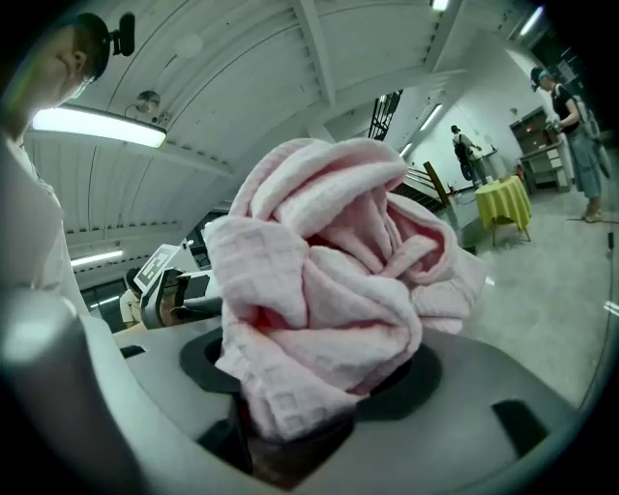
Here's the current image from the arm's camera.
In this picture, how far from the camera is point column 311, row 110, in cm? 164.3 centimetres
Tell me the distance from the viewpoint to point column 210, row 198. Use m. 2.372 metres
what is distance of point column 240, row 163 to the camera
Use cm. 206.7 centimetres
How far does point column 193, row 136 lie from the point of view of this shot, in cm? 120.7 centimetres
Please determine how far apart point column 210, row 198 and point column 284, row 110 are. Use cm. 196.7 centimetres
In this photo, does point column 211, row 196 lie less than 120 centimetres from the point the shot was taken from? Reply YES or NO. NO
